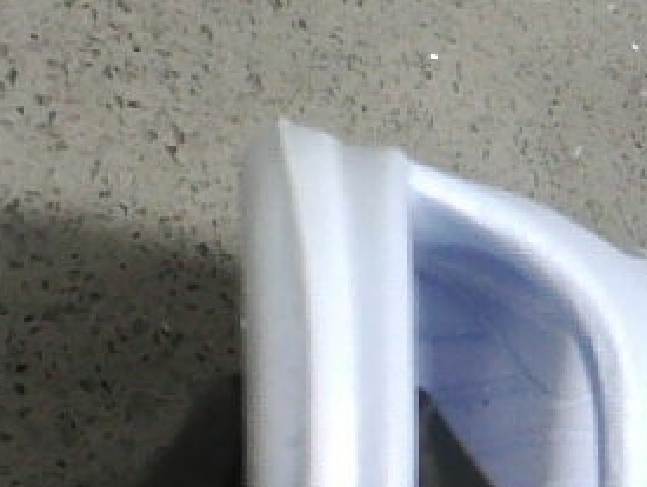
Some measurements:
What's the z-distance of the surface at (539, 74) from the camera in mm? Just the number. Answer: 350
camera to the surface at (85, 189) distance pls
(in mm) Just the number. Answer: 230
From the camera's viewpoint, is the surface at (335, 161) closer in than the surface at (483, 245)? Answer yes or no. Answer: yes
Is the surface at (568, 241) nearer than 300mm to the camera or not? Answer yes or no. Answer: yes
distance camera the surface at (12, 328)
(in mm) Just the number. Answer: 210
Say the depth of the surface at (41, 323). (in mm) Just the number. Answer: 214
